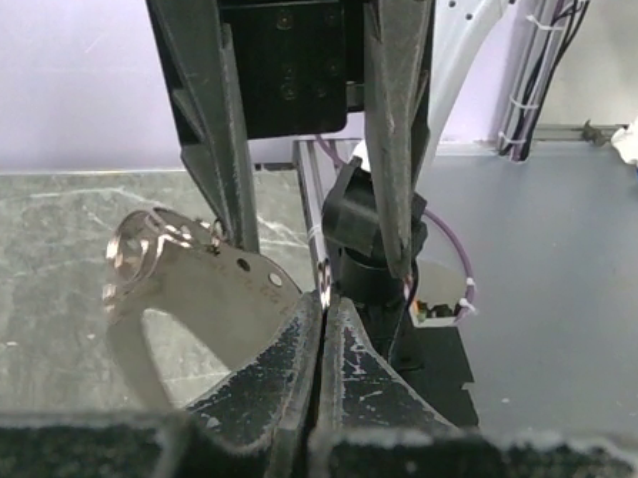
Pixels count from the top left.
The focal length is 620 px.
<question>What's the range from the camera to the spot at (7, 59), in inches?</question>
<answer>28.2 inches.</answer>
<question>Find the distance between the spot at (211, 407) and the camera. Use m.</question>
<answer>0.082 meters.</answer>
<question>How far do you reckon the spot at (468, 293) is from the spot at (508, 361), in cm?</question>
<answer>8.9 centimeters.</answer>
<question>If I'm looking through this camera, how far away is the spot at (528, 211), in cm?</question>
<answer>74.6 centimeters.</answer>
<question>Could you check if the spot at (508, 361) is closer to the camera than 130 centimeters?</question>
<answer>Yes.</answer>
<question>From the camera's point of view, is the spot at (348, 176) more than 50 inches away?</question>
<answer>No.</answer>
